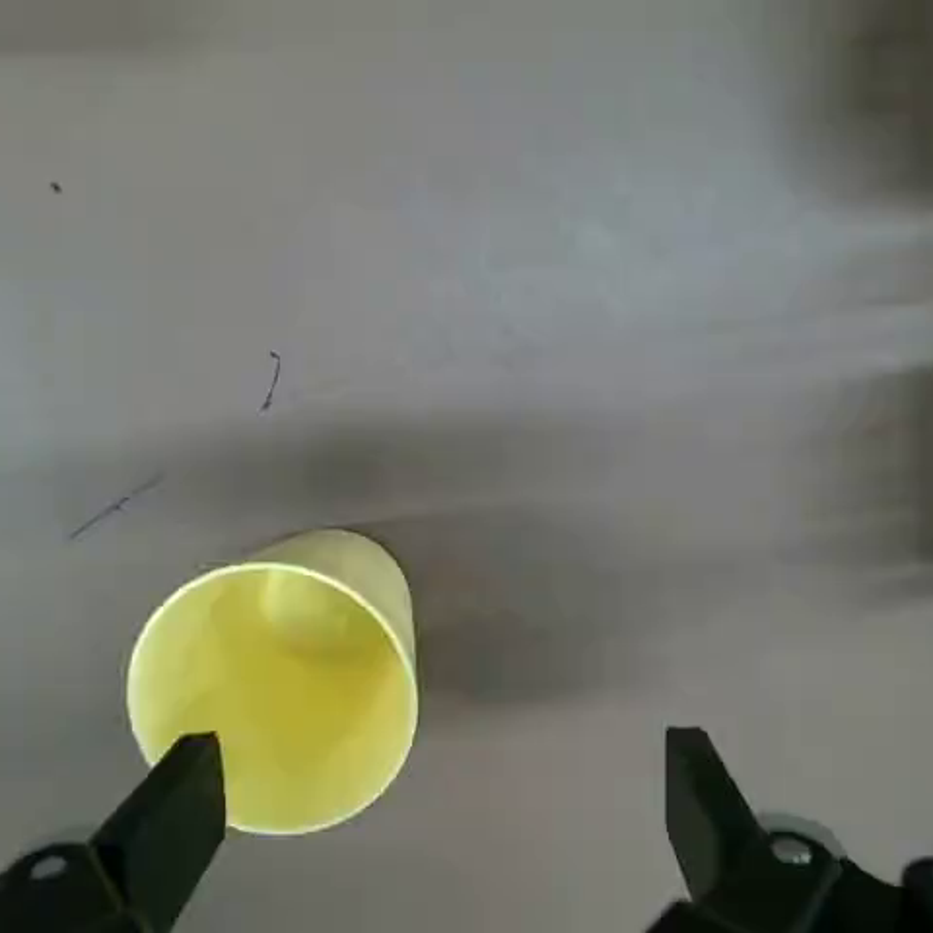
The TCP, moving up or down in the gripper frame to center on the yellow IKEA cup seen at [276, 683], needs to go 1.1 inches down.
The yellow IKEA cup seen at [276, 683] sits 9.9 inches from the camera.
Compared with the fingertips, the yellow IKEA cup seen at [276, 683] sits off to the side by 2.5 inches to the left.
